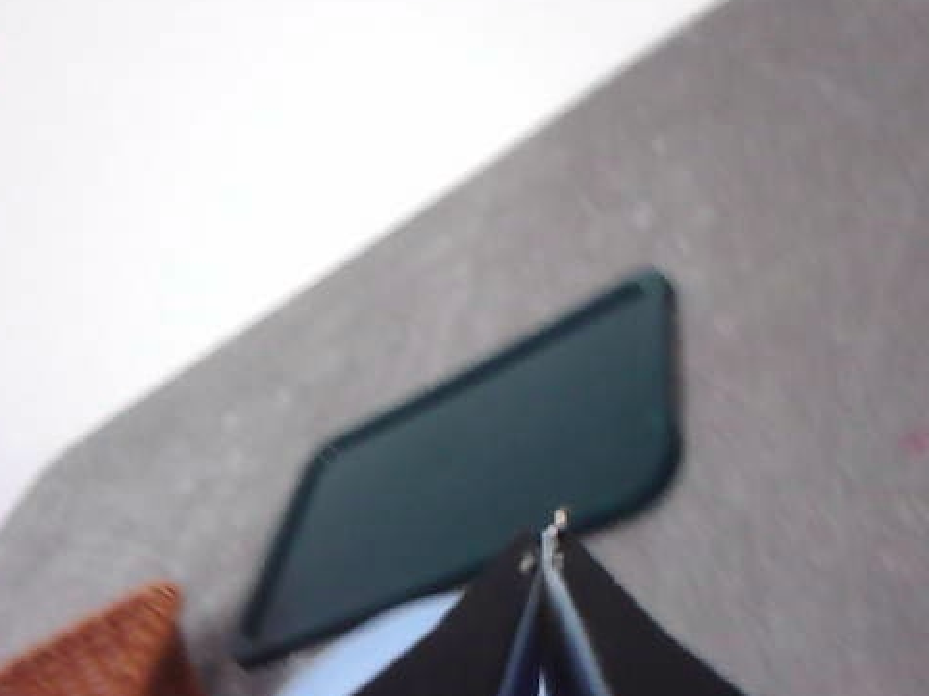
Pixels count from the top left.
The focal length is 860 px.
**Looking at the wrist feed, should the fingers be moved up or down to point at the brown wicker basket seen at [112, 666]? Reply in plain English.**
To line up on the brown wicker basket seen at [112, 666], the camera view shows the gripper should go down.

**Work out how far left or right the brown wicker basket seen at [112, 666] is from the claw. Reply in plain English.**
To line the gripper up with the brown wicker basket seen at [112, 666], it needs to move 8.6 in to the left.

**how much further forward from the gripper tips to the brown wicker basket seen at [112, 666]
Reply in plain English.**
Along the gripper's pointing direction, the brown wicker basket seen at [112, 666] lies ahead of the fingertips by 10.1 in.

